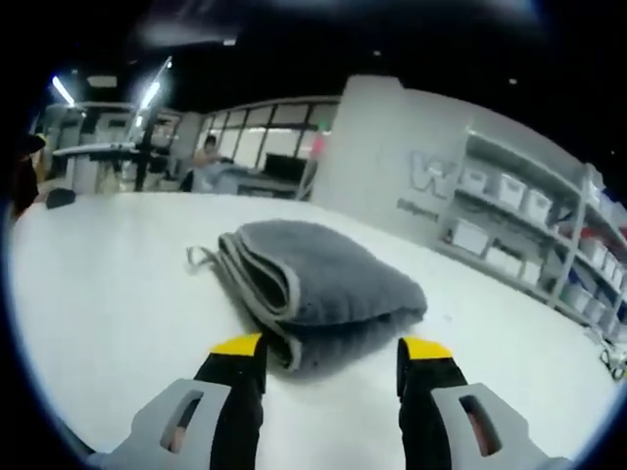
- I want to know how far the spot at (305, 126) is from the camera. (Unit: centimetres) No need to be exact.
- 345 cm
- Find the real distance, not the image one, between the spot at (384, 138) and the spot at (190, 373). (Unit: centimetres) No need to be exact.
- 274 cm
- Could you check which is nearer to the camera, the spot at (502, 224) or the spot at (255, 285)?
- the spot at (255, 285)
- What's the depth of the spot at (486, 223) in this frame in centimetres? No need to be exact.
- 189 cm
- please estimate depth for the spot at (476, 121)
(Unit: centimetres) No need to be exact.
- 174 cm
- From where the camera stands, is the spot at (190, 373) or the spot at (384, 138) closer?
- the spot at (190, 373)
